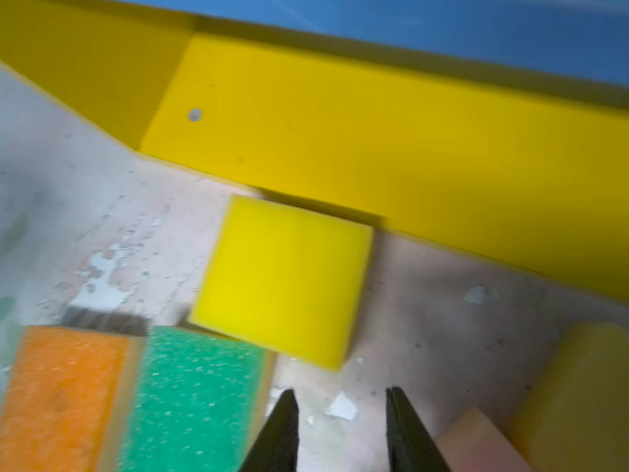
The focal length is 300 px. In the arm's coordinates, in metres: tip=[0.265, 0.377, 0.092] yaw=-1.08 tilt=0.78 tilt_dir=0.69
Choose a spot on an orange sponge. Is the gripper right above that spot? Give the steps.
Orange sponge: pixel (73, 372)
Going straight down, the gripper lands at: (361, 371)
Gap right in the picture ≈ -0.167 m
Gap up in the picture ≈ 0.000 m
Picture right, in the arm's axes = (cos(yaw), sin(yaw)) = (cos(-1.08), sin(-1.08)) = (0.471, -0.882)
Picture up, in the arm's axes = (-sin(yaw), cos(yaw)) = (0.882, 0.471)
Move = gap right · picture right + gap up · picture up = -0.167 · (0.471, -0.882) + 0.000 · (0.882, 0.471) = (-0.079, 0.147) m
New position = tip + move = (0.265, 0.377) + (-0.079, 0.147) = (0.186, 0.524) m
Distance to move = √((-0.079)² + 0.147²) = 0.167 m
Lined up (within 0.02 m)? 0.167 ≥ 0.02, so no
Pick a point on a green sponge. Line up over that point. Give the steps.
Green sponge: pixel (203, 383)
Going straight down, the gripper lands at: (361, 371)
Gap right in the picture ≈ -0.086 m
Gap up in the picture ≈ -0.005 m
Picture right, in the arm's axes = (cos(yaw), sin(yaw)) = (cos(-1.08), sin(-1.08)) = (0.471, -0.882)
Picture up, in the arm's axes = (-sin(yaw), cos(yaw)) = (0.882, 0.471)
Move = gap right · picture right + gap up · picture up = -0.086 · (0.471, -0.882) + (-0.005) · (0.882, 0.471) = (-0.045, 0.073) m
New position = tip + move = (0.265, 0.377) + (-0.045, 0.073) = (0.220, 0.450) m
Distance to move = √((-0.045)² + 0.073²) = 0.086 m
Lined up before moving (within 0.02 m)? 0.086 ≥ 0.02, so no
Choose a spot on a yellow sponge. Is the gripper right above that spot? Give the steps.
Yellow sponge: pixel (279, 295)
Going straight down, the gripper lands at: (361, 371)
Gap right in the picture ≈ -0.040 m
Gap up in the picture ≈ 0.037 m
Picture right, in the arm's axes = (cos(yaw), sin(yaw)) = (cos(-1.08), sin(-1.08)) = (0.471, -0.882)
Picture up, in the arm's axes = (-sin(yaw), cos(yaw)) = (0.882, 0.471)
Move = gap right · picture right + gap up · picture up = -0.040 · (0.471, -0.882) + 0.037 · (0.882, 0.471) = (0.014, 0.053) m
New position = tip + move = (0.265, 0.377) + (0.014, 0.053) = (0.279, 0.430) m
Distance to move = √(0.014² + 0.053²) = 0.055 m
Lined up (within 0.02 m)? 0.055 ≥ 0.02, so no
